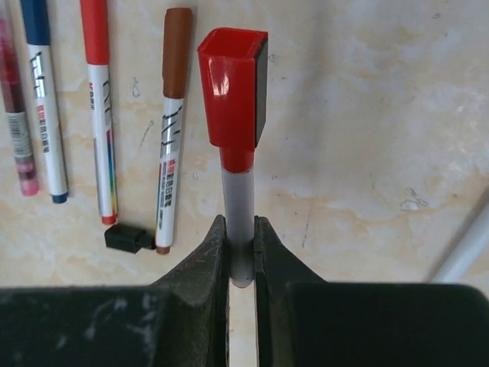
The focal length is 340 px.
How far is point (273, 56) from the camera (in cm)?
15.5
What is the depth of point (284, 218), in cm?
18.5
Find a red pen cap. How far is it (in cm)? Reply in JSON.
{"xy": [232, 53], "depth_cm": 6.3}
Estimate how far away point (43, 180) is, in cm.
23.0
